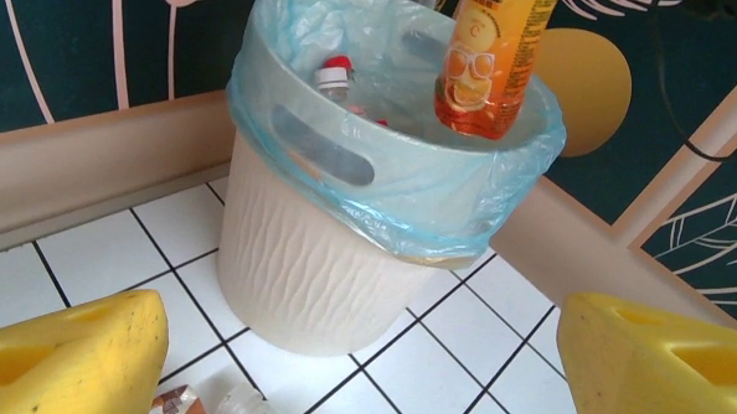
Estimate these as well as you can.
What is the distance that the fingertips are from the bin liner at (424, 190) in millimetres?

249 mm

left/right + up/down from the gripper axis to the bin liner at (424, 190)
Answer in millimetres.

45 mm to the right and 111 mm down

